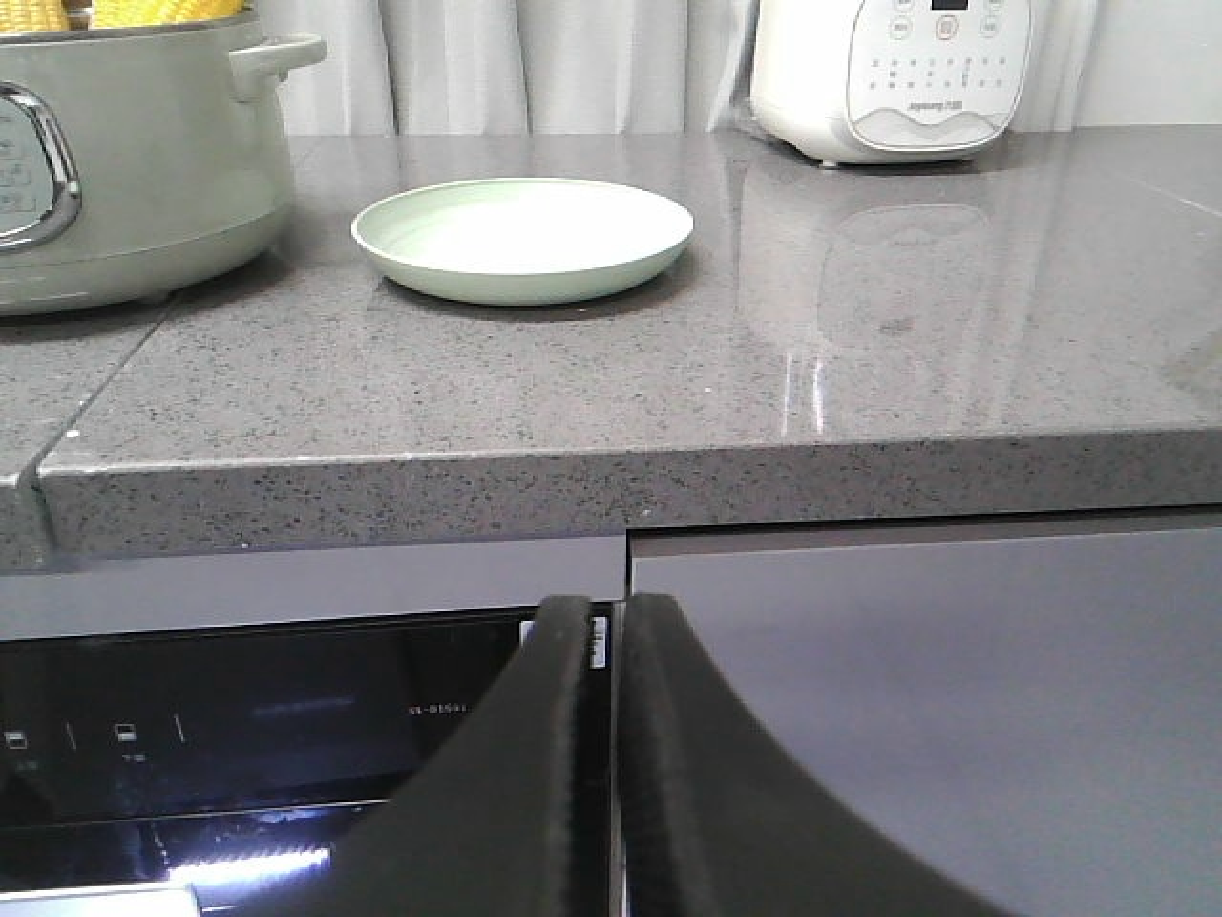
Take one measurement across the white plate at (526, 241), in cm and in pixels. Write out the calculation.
Physical span ≈ 18.5 cm
Opposite edges: (358, 241), (686, 241)
Apparent span = 686 − 358 = 328 px
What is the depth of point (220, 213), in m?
0.49
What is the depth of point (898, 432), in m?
0.39
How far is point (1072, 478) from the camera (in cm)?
40.5
